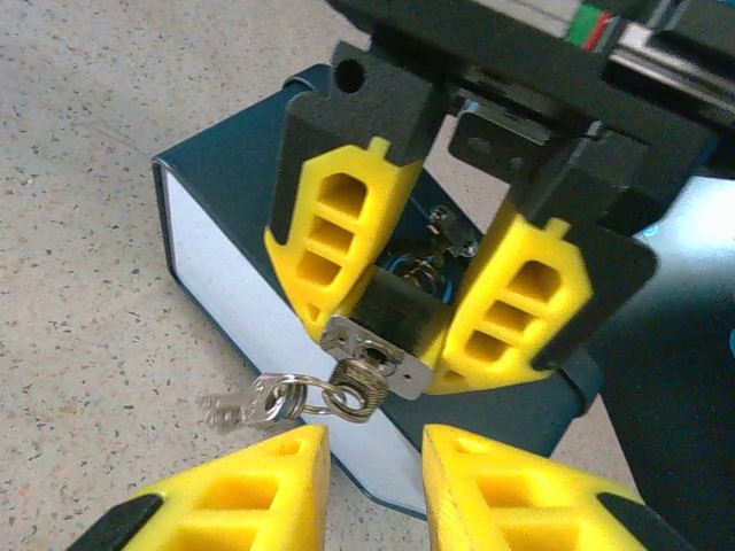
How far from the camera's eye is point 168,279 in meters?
0.25

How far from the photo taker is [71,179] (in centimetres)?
24.3

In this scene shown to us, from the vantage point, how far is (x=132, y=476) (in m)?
0.20

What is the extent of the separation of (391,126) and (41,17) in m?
0.31

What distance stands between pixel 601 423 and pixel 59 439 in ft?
1.70

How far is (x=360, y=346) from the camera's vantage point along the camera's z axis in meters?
0.12

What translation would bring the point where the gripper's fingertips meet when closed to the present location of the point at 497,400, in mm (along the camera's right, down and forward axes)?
(44, 8, 66)

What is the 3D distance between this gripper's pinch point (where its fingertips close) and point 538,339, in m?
0.04

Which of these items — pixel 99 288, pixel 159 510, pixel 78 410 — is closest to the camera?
pixel 159 510

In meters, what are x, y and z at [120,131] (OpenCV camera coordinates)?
(-0.153, -0.092, 0.274)

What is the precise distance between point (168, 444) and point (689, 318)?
516mm

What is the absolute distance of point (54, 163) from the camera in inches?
9.48

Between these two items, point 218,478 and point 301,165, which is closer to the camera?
point 218,478

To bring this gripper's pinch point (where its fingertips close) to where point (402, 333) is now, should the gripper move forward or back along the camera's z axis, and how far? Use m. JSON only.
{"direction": "forward", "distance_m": 0.023}

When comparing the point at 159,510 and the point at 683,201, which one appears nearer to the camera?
the point at 159,510

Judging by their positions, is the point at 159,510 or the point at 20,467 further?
the point at 20,467

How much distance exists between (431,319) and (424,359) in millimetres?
12

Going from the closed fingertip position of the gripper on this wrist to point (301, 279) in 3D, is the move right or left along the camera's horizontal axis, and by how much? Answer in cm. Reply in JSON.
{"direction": "left", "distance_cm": 1.9}

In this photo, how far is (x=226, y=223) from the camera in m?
0.14

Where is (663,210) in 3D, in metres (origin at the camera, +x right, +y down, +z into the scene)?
(0.050, -0.012, 0.076)

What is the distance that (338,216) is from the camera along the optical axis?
0.10 meters

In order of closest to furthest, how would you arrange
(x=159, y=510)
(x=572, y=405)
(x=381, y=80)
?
1. (x=159, y=510)
2. (x=381, y=80)
3. (x=572, y=405)

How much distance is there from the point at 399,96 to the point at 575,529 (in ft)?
0.24

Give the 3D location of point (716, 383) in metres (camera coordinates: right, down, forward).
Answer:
(0.357, 0.107, 0.458)

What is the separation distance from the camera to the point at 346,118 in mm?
88

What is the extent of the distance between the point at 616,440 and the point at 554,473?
21.20 inches

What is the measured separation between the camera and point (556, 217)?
83 millimetres
